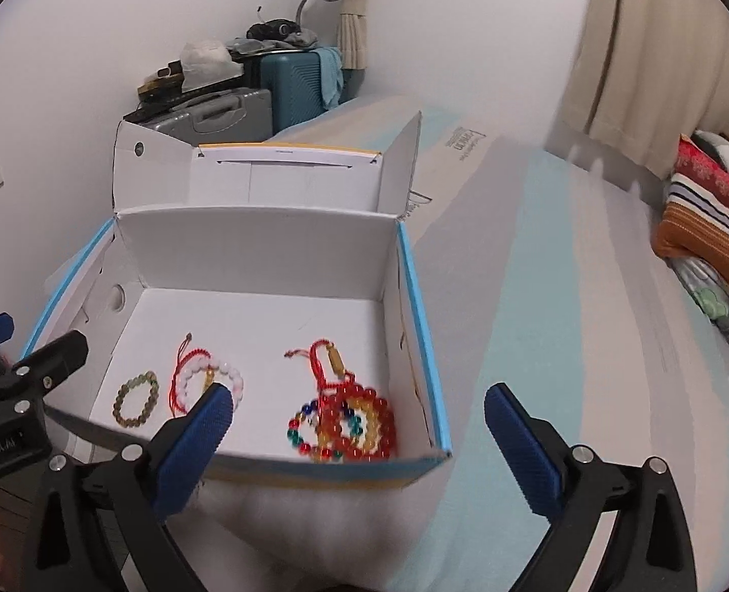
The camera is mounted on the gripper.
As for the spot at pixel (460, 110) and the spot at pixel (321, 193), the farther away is the spot at pixel (460, 110).
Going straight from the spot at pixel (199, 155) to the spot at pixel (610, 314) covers 77.8 cm.
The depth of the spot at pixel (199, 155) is 46.1 cm.
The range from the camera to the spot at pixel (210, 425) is 8.7 cm.
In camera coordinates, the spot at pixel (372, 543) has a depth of 19.9 cm.
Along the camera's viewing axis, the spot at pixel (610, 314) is 42.4 cm out.
